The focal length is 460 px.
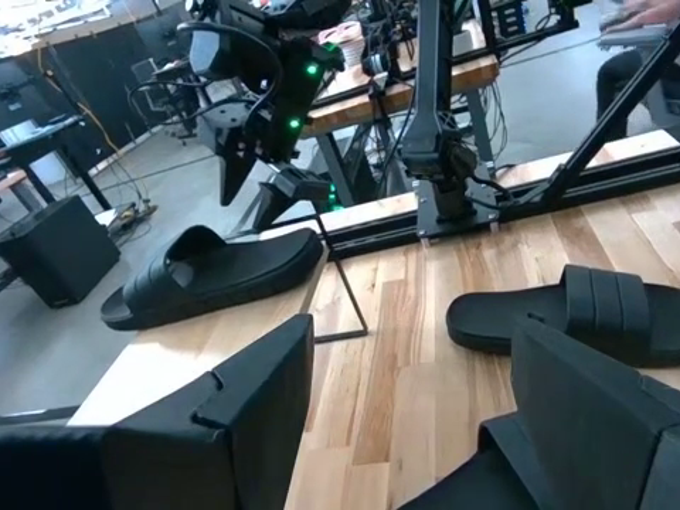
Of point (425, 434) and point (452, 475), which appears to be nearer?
point (452, 475)

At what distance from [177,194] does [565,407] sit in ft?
15.940

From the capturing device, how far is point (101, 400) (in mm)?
437

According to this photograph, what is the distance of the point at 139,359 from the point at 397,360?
11.08 inches

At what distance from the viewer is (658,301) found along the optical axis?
44.1 centimetres

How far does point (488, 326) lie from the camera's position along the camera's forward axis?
1.638 ft

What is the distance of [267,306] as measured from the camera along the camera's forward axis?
463 mm

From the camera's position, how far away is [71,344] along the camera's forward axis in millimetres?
2857

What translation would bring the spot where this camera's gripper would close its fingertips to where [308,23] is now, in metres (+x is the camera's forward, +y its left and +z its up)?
(0.313, 0.047, 0.231)

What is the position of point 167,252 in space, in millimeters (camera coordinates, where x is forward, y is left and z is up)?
(493, 178, 2)

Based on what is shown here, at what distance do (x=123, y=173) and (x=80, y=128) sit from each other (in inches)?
28.96

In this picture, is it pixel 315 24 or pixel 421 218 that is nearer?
pixel 315 24

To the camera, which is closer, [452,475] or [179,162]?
[452,475]

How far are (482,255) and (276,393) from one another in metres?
0.628

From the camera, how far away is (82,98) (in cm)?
448.4

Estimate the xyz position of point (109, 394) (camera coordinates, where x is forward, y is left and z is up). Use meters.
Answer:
(0.440, 0.212, -0.130)

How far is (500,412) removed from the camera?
0.439 m

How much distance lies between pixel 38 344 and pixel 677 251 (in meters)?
3.446

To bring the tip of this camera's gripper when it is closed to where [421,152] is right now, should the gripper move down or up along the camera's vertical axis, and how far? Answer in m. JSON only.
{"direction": "up", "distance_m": 0.164}

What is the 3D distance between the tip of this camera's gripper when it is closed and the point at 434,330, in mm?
479

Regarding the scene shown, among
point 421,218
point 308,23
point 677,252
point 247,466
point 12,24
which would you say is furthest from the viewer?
point 12,24

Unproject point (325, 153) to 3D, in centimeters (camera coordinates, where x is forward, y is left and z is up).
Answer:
(196.5, 5.9, 43.0)

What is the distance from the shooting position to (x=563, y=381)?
7.6 centimetres

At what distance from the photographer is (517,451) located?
0.331 m

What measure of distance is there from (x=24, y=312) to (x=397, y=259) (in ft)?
12.353

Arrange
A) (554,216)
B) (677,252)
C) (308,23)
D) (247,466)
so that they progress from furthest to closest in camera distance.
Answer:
(554,216)
(677,252)
(308,23)
(247,466)

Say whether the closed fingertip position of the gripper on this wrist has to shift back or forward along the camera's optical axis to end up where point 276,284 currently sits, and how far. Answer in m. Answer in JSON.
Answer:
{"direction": "forward", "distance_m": 0.349}
